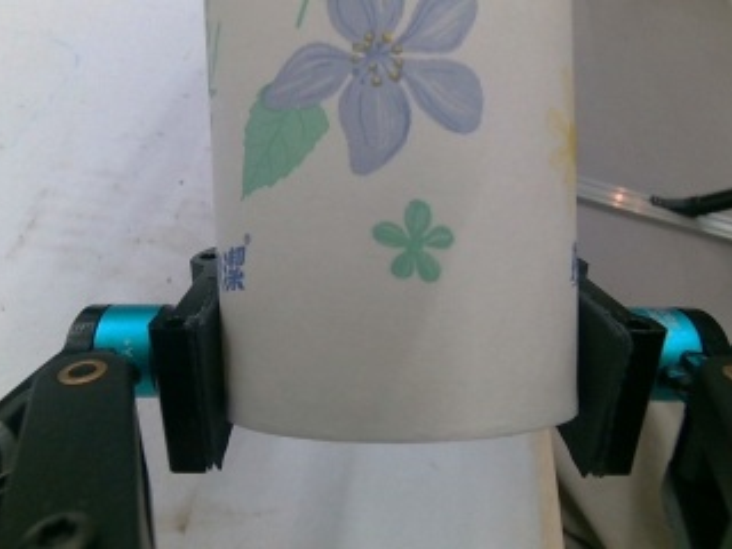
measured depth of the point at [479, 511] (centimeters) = 20.4
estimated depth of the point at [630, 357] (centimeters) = 6.7
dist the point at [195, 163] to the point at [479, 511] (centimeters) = 23.6
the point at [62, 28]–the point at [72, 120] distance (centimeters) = 10.8
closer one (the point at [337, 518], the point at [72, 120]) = point at [337, 518]
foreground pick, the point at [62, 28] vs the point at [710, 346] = point at [710, 346]
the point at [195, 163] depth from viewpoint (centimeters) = 29.1
